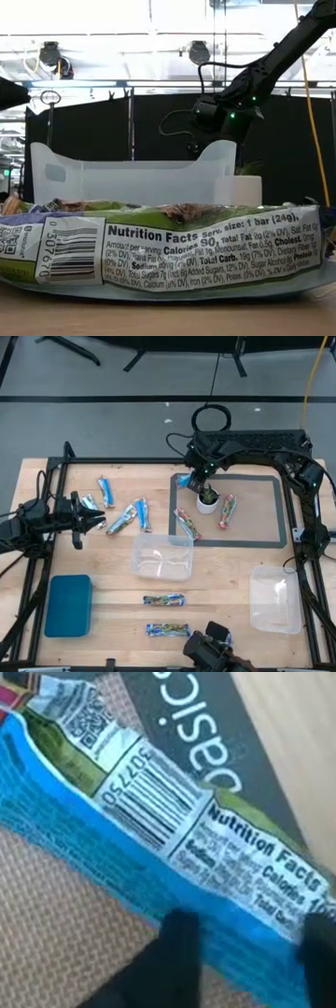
depth to the blue granola bar at (99, 805)	9.8 centimetres.
depth to the surface at (194, 883)	10.2 centimetres.
depth to the surface at (106, 984)	7.4 centimetres.
